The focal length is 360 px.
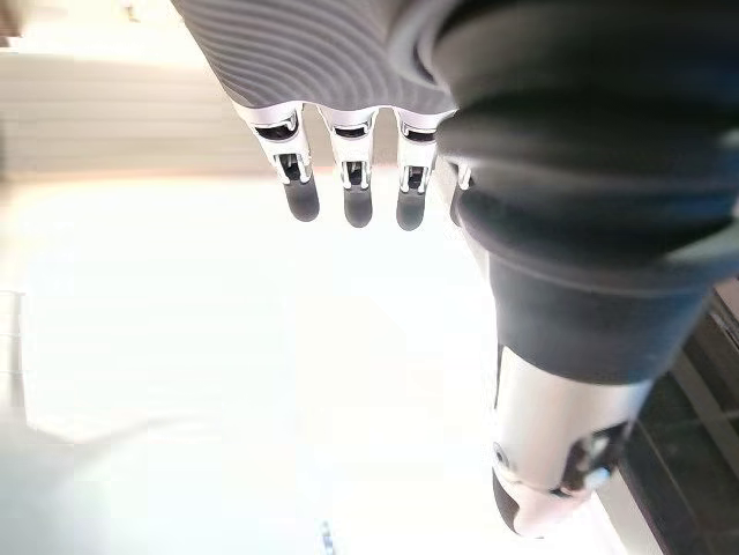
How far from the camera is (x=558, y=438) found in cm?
6.7

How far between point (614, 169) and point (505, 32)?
0.02m

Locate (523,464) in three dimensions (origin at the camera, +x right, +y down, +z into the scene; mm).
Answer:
(29, 33, 74)

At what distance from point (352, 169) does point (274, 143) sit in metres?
0.03

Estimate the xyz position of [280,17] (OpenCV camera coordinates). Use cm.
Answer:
(-2.0, -5.5, 7.0)

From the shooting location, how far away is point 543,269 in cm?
5.1

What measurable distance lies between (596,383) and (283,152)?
13.5 cm

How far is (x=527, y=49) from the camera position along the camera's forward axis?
42 millimetres

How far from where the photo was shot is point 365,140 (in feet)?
0.47

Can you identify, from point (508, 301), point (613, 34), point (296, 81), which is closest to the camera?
point (613, 34)

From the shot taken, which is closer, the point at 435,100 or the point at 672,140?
the point at 672,140

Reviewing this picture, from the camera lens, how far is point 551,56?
4.2cm

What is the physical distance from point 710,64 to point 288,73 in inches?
3.10

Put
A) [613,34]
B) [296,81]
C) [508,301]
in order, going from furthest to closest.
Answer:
[296,81] > [508,301] > [613,34]

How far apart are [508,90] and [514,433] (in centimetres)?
6.0

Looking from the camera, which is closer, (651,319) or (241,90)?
(651,319)

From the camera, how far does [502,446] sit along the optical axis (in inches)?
2.89

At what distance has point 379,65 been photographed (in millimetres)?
77

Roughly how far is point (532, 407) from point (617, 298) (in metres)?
0.03

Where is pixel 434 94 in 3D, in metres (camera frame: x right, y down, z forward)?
(0.012, -0.047, 0.082)

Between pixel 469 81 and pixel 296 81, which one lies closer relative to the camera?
pixel 469 81

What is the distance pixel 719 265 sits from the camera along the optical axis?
42mm

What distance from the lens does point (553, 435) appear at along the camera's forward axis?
0.218ft
